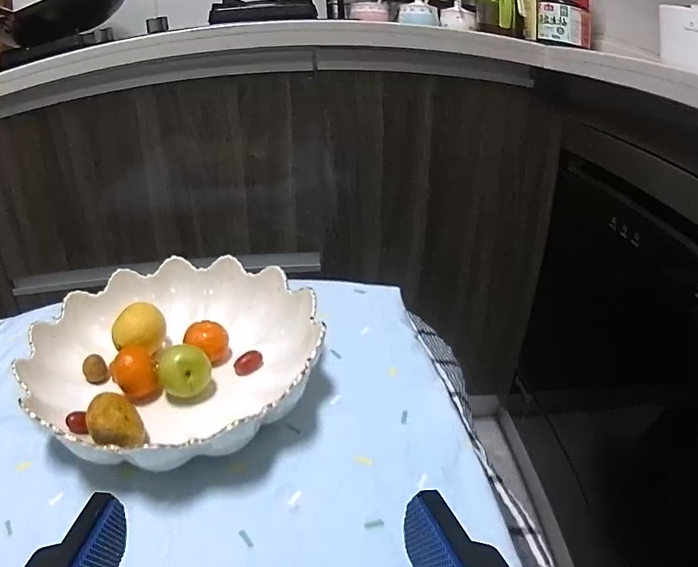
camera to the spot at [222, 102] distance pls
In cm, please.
~67.3 centimetres.
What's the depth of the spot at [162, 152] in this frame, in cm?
~69.3 centimetres.
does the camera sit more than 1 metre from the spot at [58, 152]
No.
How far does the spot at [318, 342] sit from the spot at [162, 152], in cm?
~47.8 centimetres.
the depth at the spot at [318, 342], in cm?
~38.4 centimetres.
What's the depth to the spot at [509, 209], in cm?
~81.4 centimetres.
